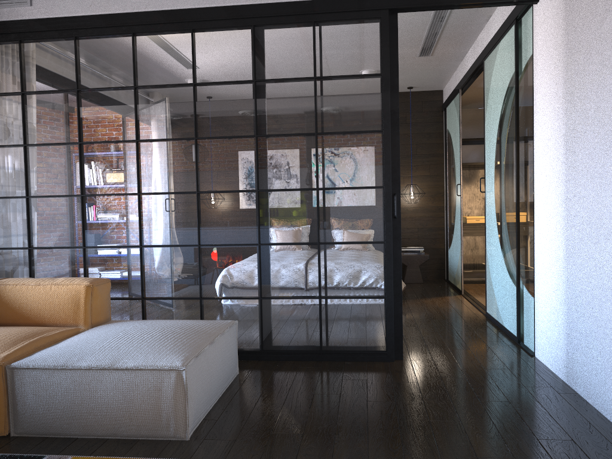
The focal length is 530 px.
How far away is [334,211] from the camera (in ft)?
11.9

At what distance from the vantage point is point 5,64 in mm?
3839

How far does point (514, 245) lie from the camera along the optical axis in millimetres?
4078

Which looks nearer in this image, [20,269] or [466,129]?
[20,269]

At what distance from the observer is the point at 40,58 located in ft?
12.5

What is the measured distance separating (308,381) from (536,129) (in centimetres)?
223

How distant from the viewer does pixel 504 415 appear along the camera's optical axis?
104 inches

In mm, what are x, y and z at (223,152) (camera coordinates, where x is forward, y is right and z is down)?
(3691, -572, -563)

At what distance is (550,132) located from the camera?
329 centimetres

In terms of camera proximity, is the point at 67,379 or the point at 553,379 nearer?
the point at 67,379

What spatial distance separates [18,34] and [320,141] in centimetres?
231

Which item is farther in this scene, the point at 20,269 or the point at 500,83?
the point at 500,83

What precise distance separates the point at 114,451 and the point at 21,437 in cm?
53

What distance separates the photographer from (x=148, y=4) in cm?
367

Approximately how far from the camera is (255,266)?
146 inches

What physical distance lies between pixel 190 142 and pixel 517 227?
2.47 metres

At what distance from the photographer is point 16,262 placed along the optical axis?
3.90m

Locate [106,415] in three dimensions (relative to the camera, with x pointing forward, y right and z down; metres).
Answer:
(2.44, -0.92, 0.84)

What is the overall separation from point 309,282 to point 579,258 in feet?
5.49

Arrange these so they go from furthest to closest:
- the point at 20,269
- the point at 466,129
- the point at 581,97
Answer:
the point at 466,129 → the point at 20,269 → the point at 581,97

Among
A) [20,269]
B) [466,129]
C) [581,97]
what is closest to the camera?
[581,97]

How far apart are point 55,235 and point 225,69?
5.64 feet

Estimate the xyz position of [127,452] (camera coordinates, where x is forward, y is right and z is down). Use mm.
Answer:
(2324, -782, 964)
